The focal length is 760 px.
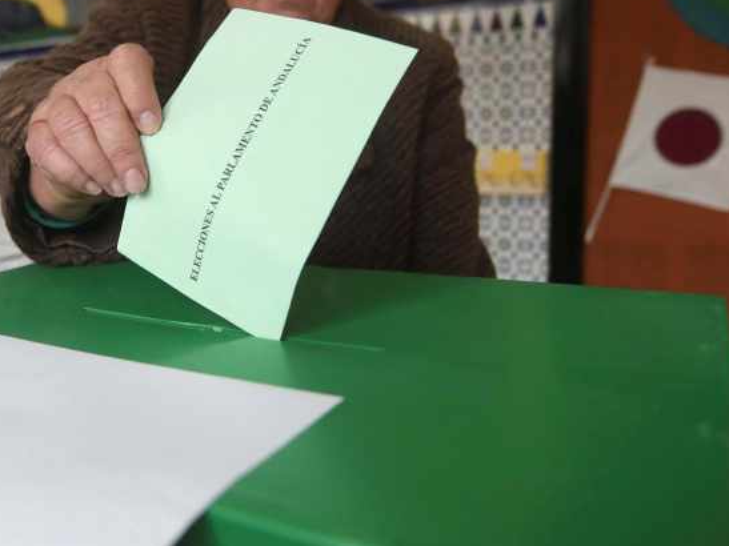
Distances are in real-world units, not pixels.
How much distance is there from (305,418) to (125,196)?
8.8 inches

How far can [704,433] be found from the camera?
34 centimetres

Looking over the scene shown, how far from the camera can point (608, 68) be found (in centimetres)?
222

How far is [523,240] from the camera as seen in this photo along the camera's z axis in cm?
236

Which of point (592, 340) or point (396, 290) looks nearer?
point (592, 340)

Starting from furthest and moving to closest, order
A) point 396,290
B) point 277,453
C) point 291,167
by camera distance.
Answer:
point 396,290
point 291,167
point 277,453

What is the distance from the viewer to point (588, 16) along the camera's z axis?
86.1 inches

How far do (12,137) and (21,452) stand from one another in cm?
43

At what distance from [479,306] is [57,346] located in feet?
0.89

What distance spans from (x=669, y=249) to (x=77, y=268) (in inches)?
76.7

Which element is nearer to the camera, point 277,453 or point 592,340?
point 277,453

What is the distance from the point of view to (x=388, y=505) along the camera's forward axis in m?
0.27

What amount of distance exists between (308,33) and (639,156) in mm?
1948

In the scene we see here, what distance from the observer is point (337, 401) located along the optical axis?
1.15 feet

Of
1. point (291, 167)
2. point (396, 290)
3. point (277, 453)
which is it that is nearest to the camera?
point (277, 453)

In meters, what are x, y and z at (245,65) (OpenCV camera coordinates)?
(-0.07, -0.13, 0.45)

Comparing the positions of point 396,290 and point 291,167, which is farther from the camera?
point 396,290

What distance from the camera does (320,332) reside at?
463 millimetres

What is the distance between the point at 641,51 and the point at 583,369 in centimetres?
199

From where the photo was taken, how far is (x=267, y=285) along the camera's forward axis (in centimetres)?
44

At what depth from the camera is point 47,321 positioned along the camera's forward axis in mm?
470

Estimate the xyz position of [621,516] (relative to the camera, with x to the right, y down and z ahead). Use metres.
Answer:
(0.08, 0.08, 0.27)

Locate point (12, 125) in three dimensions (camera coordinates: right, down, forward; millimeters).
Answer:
(-320, -134, 635)
